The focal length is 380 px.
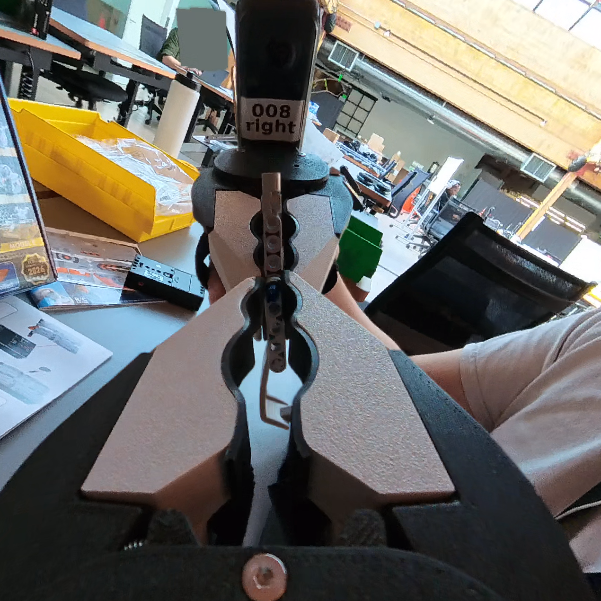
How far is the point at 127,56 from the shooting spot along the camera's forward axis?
232.6 centimetres

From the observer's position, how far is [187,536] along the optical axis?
5.6cm

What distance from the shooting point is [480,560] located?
0.06m

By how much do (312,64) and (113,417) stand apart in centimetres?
21.6

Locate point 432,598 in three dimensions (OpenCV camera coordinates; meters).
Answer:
(0.017, 0.038, 0.048)

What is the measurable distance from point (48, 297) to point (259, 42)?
348 millimetres

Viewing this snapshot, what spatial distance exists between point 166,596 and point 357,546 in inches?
1.07

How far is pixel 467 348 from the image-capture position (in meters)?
0.43

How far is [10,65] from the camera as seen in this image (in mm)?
1921

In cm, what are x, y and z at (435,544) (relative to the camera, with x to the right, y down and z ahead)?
(2.0, 3.7, 5.7)

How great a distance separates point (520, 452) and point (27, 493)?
0.37 metres

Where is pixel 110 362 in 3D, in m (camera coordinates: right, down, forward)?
(-0.198, 0.064, 0.380)

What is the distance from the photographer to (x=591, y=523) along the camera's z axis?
0.26 meters

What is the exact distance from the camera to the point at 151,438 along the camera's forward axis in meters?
0.07

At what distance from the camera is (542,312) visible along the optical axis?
1.09 meters

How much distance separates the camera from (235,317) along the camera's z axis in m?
0.11
